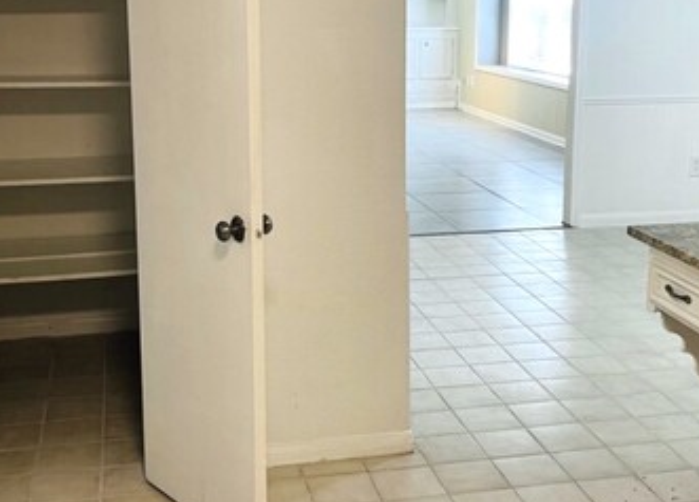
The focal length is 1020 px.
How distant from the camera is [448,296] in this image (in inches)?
192

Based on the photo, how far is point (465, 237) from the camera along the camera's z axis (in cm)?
602

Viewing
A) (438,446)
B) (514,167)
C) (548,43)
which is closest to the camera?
(438,446)

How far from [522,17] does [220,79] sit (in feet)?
26.7

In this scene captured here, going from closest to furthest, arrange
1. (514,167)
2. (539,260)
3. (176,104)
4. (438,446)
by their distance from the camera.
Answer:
(176,104)
(438,446)
(539,260)
(514,167)

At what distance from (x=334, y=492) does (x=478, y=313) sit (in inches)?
70.0

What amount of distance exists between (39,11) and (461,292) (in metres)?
2.30

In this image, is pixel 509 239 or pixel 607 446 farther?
pixel 509 239

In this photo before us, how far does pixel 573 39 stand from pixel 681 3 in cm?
67

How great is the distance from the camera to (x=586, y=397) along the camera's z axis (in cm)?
369

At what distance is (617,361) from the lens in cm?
404

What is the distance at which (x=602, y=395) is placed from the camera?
12.2 ft

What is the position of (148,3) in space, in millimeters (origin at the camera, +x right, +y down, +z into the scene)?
(-527, -652, 2650)

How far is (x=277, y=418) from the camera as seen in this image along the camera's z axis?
3.15 meters

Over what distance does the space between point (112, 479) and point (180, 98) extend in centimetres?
122

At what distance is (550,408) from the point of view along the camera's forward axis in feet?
11.8

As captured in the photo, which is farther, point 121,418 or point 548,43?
point 548,43

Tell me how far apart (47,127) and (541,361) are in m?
2.19

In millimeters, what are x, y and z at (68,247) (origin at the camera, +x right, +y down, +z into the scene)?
(-1126, -16, 4123)

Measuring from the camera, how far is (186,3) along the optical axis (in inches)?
98.3

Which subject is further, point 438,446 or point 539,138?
point 539,138

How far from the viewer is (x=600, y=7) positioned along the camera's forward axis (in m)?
5.78

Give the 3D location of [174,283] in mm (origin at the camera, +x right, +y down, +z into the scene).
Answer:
(-474, 86, 2784)
